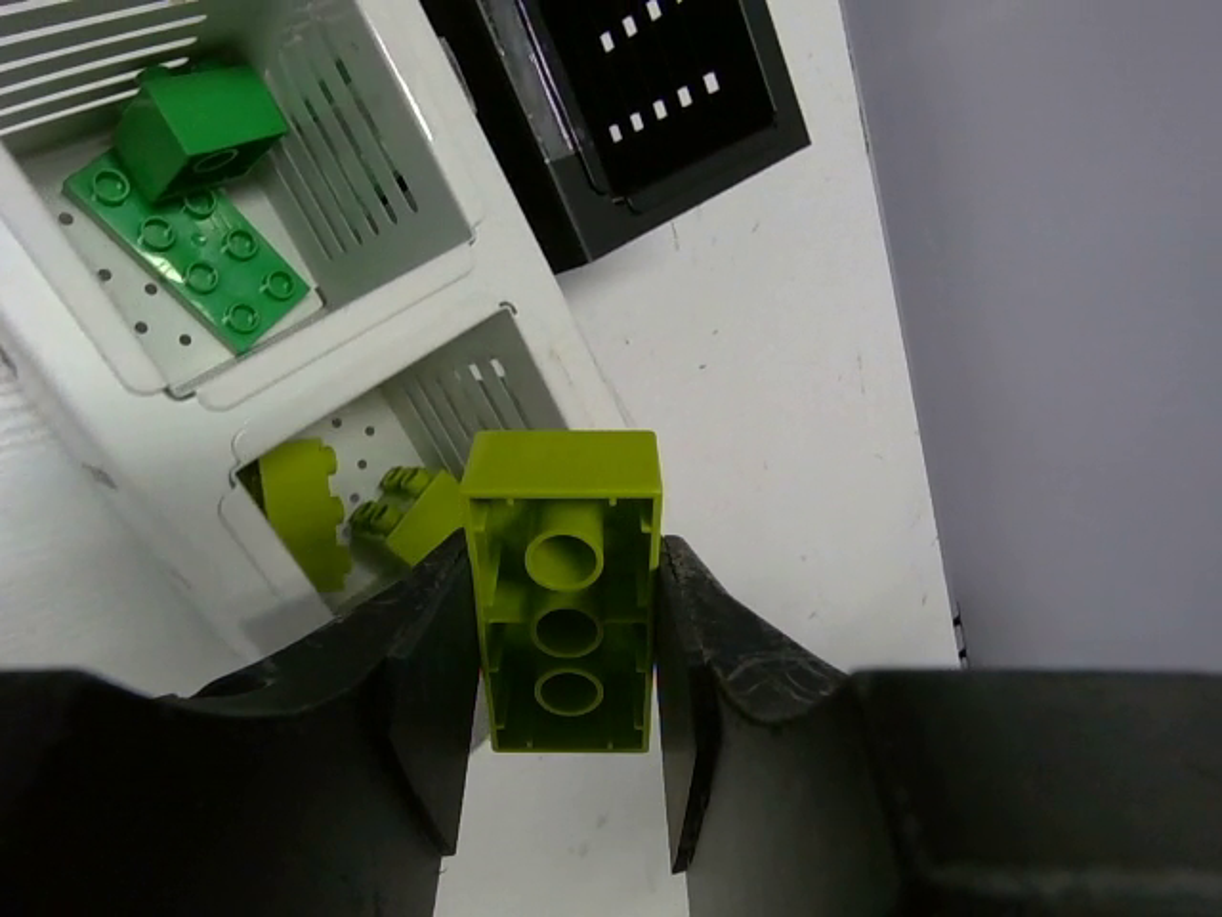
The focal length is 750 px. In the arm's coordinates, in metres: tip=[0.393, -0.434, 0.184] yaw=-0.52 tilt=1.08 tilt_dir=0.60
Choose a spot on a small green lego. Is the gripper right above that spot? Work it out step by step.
Small green lego: at (562, 505)
Where the gripper would land: (569, 550)
Error right in the image ≈ -0.017 m
Error up in the image ≈ 0.010 m
Image right, in the arm's axes = (cos(yaw), sin(yaw)) = (cos(-0.52), sin(-0.52)) = (0.868, -0.497)
Image up, in the arm's axes = (-sin(yaw), cos(yaw)) = (0.497, 0.868)
Move = error right × image right + error up × image up = -0.017 × (0.868, -0.497) + 0.010 × (0.497, 0.868) = (-0.010, 0.017) m
Target = tip + move = (0.393, -0.434) + (-0.010, 0.017) = (0.383, -0.417) m
Length of the move = √((-0.010)² + 0.017²) = 0.01972 m
Lined up (within 0.02 m)? 0.01972 < 0.02, so yes
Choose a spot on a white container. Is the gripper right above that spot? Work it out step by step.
White container: at (440, 335)
Where the gripper would land: (569, 550)
Error right in the image ≈ -0.011 m
Error up in the image ≈ 0.047 m
Image right, in the arm's axes = (cos(yaw), sin(yaw)) = (cos(-0.52), sin(-0.52)) = (0.868, -0.497)
Image up, in the arm's axes = (-sin(yaw), cos(yaw)) = (0.497, 0.868)
Move = error right × image right + error up × image up = -0.011 × (0.868, -0.497) + 0.047 × (0.497, 0.868) = (0.014, 0.046) m
Target = tip + move = (0.393, -0.434) + (0.014, 0.046) = (0.407, -0.388) m
Length of the move = √(0.014² + 0.046²) = 0.048 m
Lined up (within 0.02 m)? 0.048 ≥ 0.02, so no
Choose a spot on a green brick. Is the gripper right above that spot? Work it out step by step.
Green brick: at (193, 243)
Where the gripper would land: (569, 550)
Error right in the image ≈ -0.046 m
Error up in the image ≈ 0.086 m
Image right, in the arm's axes = (cos(yaw), sin(yaw)) = (cos(-0.52), sin(-0.52)) = (0.868, -0.497)
Image up, in the arm's axes = (-sin(yaw), cos(yaw)) = (0.497, 0.868)
Move = error right × image right + error up × image up = -0.046 × (0.868, -0.497) + 0.086 × (0.497, 0.868) = (0.003, 0.098) m
Target = tip + move = (0.393, -0.434) + (0.003, 0.098) = (0.396, -0.336) m
Length of the move = √(0.003² + 0.098²) = 0.098 m
Lined up (within 0.02 m)? 0.098 ≥ 0.02, so no
